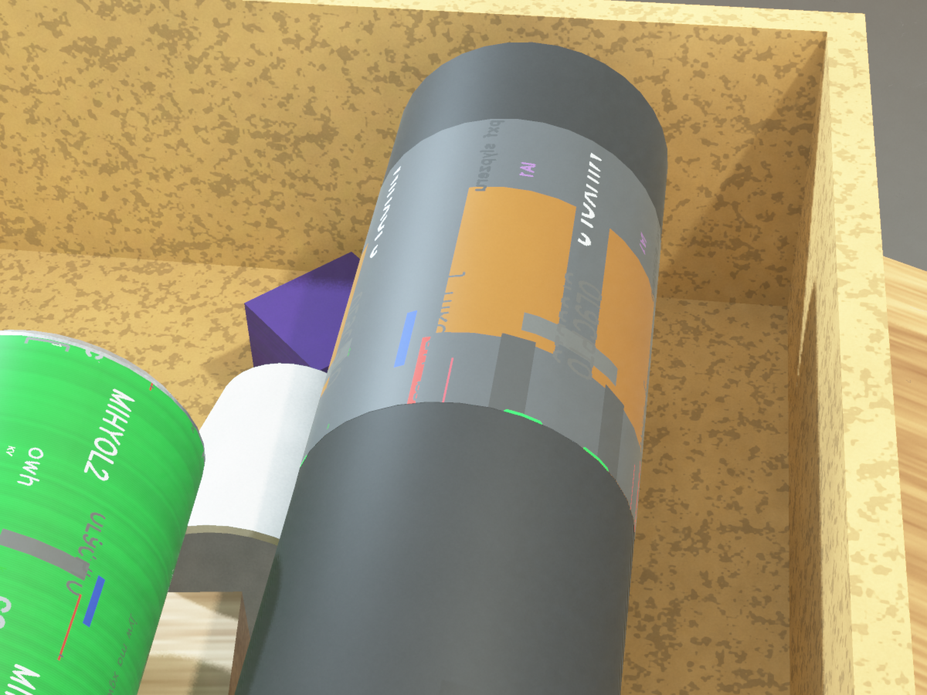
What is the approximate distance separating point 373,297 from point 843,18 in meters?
0.202

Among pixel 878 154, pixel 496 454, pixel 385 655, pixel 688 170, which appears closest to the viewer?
pixel 385 655

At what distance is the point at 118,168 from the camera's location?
609mm

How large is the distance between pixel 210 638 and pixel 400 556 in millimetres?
96

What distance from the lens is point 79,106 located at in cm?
59.2

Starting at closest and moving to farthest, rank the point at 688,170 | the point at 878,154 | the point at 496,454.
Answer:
the point at 496,454 < the point at 688,170 < the point at 878,154

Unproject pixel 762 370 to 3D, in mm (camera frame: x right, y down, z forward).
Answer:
(106, 8, 582)

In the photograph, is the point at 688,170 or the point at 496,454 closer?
the point at 496,454

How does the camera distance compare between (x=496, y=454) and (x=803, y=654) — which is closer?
(x=496, y=454)

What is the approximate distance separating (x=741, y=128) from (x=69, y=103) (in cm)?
23.9

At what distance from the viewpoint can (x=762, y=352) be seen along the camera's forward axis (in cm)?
58.9

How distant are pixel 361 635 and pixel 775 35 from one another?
277mm

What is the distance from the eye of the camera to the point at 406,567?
1.166 feet

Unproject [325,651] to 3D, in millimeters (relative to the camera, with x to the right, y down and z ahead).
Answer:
(-29, 64, 344)

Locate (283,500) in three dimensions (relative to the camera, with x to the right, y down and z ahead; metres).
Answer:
(-0.049, 0.042, 0.449)

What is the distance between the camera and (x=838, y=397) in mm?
412

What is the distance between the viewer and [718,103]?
1.815 feet

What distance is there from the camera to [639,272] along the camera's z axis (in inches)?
18.05

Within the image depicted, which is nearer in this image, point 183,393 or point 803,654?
point 803,654

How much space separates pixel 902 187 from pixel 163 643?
6.020ft

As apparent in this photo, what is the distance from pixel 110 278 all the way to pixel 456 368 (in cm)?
26.8

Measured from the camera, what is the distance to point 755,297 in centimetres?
60.7

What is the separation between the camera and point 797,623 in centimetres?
47.2
